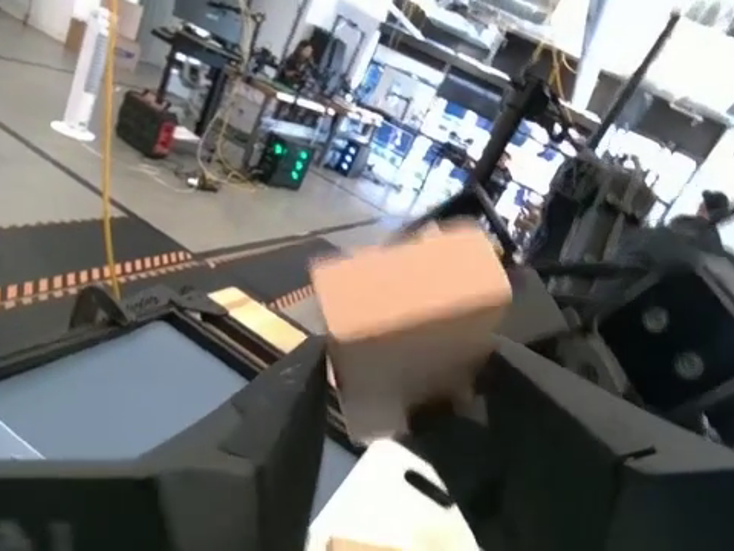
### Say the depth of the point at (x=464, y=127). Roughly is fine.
503 centimetres

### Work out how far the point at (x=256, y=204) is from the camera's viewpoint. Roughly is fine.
396 centimetres

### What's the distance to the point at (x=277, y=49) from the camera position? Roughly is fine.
453 centimetres

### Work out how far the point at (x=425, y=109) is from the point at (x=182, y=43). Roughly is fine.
241 centimetres

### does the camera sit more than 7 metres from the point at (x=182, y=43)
No

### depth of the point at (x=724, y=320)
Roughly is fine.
16 centimetres

